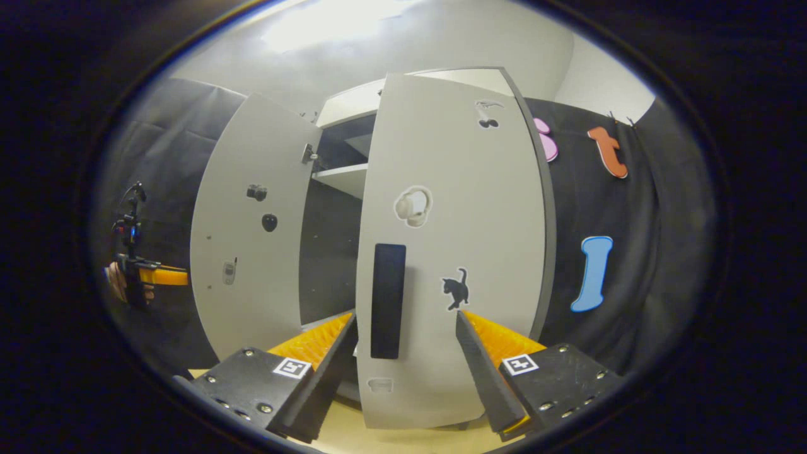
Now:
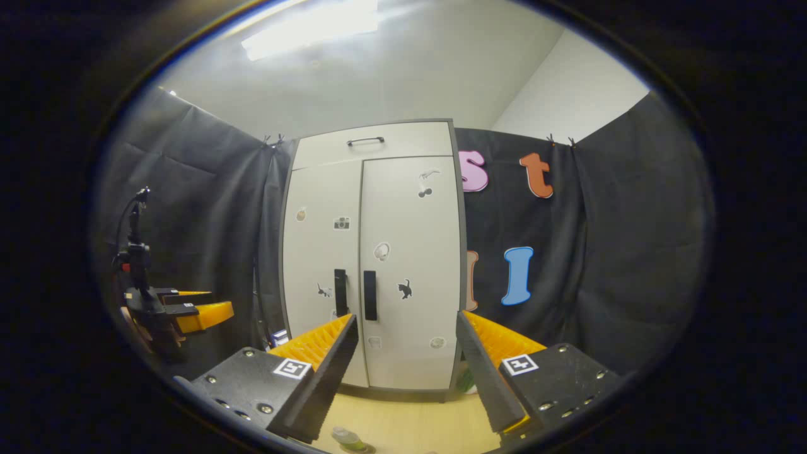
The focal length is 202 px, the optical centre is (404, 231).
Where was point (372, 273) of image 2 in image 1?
[398, 250]
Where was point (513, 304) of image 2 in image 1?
[582, 311]
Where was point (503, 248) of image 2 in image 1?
[581, 235]
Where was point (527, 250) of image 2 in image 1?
[606, 241]
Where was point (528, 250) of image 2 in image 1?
[607, 240]
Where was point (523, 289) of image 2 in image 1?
[597, 292]
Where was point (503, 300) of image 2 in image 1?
[573, 305]
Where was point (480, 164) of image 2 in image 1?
[546, 132]
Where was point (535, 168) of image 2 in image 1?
[605, 143]
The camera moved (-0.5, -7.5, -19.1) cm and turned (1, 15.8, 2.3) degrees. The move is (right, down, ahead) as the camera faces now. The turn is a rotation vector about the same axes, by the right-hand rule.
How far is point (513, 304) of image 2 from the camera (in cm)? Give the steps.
Same point in image 1: (582, 311)
Lens distortion: too large to triangulate
Depth ~ 81.5 cm
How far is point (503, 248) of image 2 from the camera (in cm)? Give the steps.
Same point in image 1: (581, 235)
Lens distortion: too large to triangulate
Depth ~ 82.4 cm
